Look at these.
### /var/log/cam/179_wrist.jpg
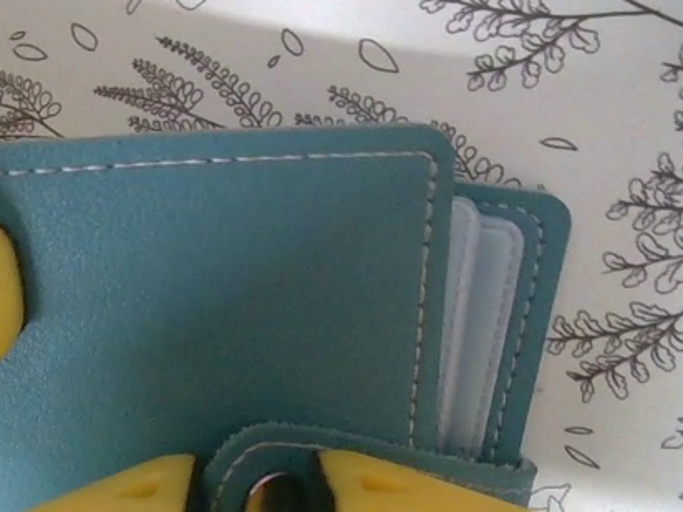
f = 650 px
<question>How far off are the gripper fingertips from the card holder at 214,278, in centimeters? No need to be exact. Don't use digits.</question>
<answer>three centimetres</answer>
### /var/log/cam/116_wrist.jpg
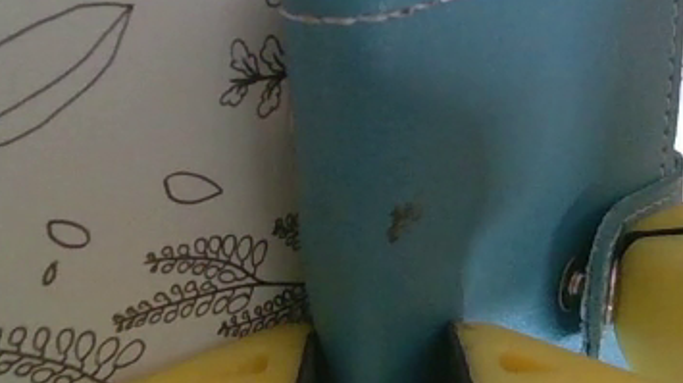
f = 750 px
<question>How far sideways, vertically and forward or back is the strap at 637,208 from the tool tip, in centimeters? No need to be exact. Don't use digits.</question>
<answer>right by four centimetres, up by one centimetre and forward by two centimetres</answer>
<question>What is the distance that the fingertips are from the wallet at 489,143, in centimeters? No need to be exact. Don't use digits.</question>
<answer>three centimetres</answer>
